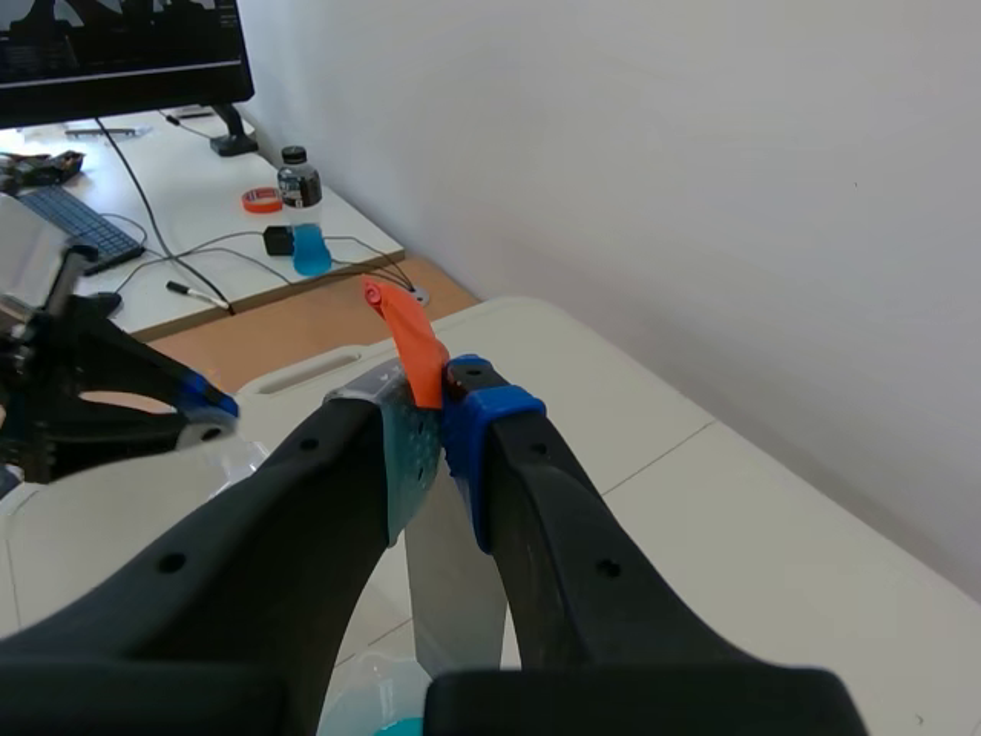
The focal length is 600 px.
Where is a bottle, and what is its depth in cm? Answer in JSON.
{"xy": [301, 190], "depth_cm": 99.7}
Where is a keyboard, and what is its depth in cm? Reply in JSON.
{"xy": [52, 203], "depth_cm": 124.4}
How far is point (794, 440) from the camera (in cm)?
65.5
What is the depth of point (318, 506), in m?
0.084
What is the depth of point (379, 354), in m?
0.596
